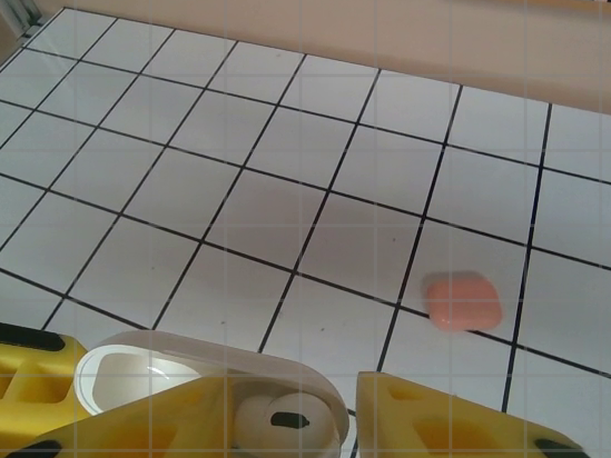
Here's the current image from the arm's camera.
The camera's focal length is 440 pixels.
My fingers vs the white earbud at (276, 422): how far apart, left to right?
Left by 0.4 centimeters.
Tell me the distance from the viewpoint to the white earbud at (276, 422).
8.5 centimeters.
